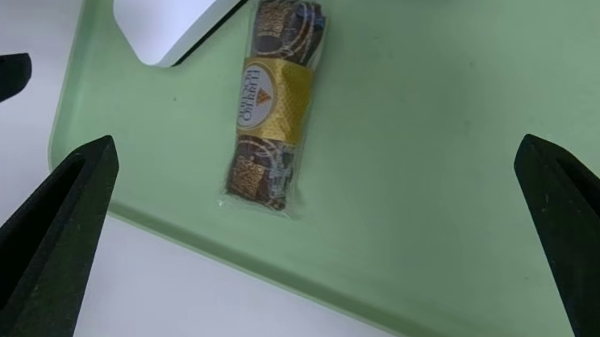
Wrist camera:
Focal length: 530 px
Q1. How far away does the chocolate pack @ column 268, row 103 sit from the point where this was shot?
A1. 11.0 inches

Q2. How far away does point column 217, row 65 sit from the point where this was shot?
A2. 13.2 inches

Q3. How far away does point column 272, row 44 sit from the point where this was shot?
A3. 11.1 inches

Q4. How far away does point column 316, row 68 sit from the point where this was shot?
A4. 11.7 inches

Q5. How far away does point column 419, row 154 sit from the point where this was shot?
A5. 11.3 inches

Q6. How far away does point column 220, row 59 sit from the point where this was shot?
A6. 13.2 inches

